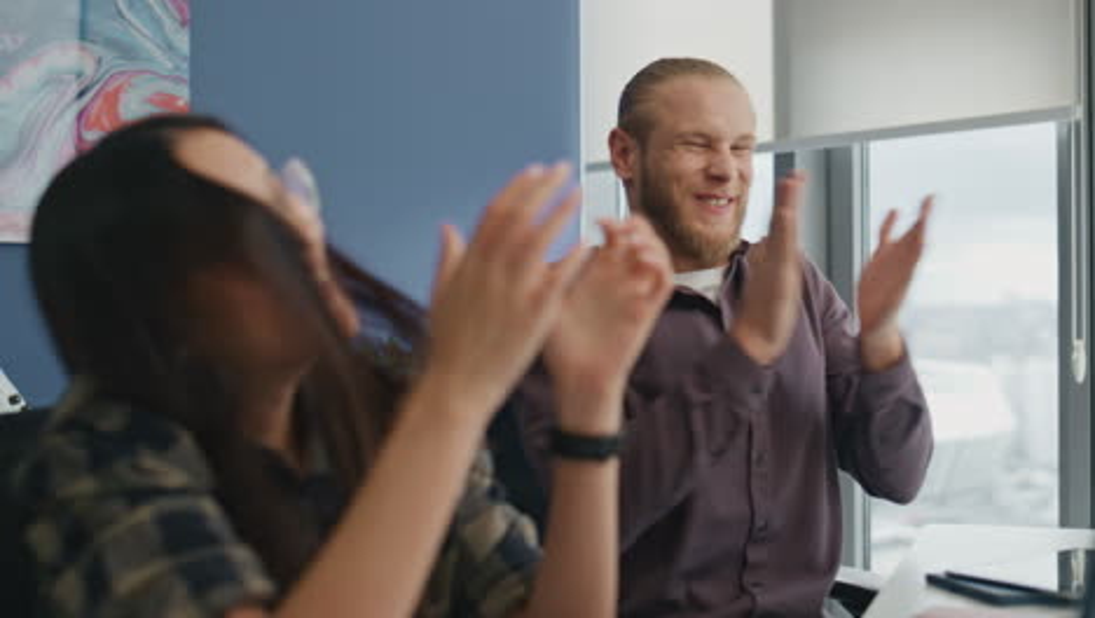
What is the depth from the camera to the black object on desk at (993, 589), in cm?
126.0
